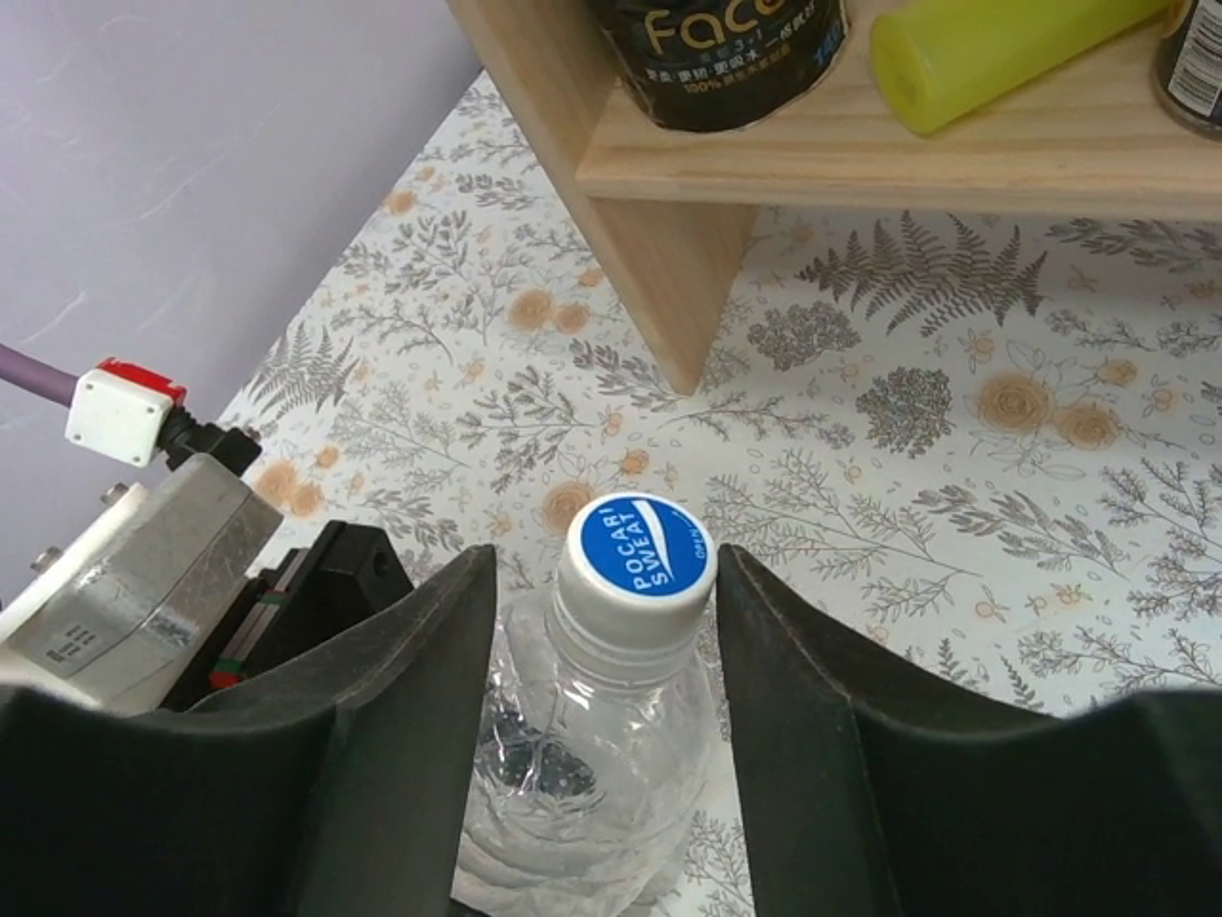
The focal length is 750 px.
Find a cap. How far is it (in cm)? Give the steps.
Position in the image: (638, 562)
Edges: (606, 679), (658, 497)
Size in pixels = √((658 - 606)² + (679 - 497)²) = 189 px
Actual size ≈ 3.7 cm
Distance from the camera = focal length · actual size / size in pixels = 750 · 3.7 / 189 = 14.7 cm
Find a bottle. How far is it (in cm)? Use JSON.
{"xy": [596, 744], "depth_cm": 15.9}
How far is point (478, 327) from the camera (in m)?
0.62
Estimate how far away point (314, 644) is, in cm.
21.5
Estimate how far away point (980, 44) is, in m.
0.26
